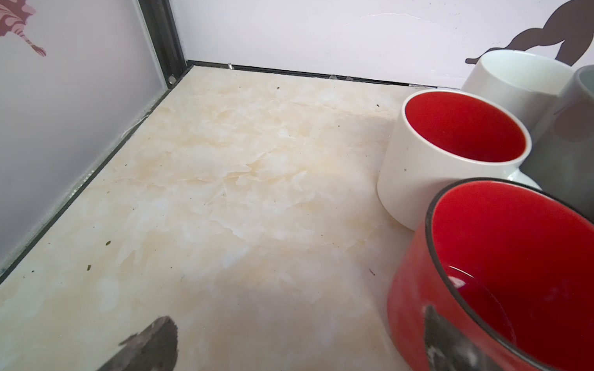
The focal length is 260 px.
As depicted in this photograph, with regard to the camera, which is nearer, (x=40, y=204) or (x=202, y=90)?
(x=40, y=204)

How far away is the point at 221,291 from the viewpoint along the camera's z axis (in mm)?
184

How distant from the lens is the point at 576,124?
0.502ft

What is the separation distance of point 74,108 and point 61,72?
34 mm

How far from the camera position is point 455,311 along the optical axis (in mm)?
101

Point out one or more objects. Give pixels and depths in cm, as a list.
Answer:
- red mug (527, 285): 15.5 cm

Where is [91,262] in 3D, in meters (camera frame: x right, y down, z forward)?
(-0.152, 0.054, 0.194)

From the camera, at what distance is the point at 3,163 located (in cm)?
22.8

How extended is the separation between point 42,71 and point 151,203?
164mm

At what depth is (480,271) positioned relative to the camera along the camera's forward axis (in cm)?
17.8

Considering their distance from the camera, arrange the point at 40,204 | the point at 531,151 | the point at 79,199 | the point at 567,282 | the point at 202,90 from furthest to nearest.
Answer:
the point at 202,90 → the point at 40,204 → the point at 79,199 → the point at 531,151 → the point at 567,282

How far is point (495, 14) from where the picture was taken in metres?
0.354

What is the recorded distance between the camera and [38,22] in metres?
0.238

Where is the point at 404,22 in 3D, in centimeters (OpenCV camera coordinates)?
(15.3, -21.7, 37.2)

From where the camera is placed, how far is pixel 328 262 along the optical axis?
20.1 cm

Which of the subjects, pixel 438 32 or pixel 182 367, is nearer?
pixel 182 367

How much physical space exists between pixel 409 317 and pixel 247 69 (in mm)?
410

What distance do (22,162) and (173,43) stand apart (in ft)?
0.835
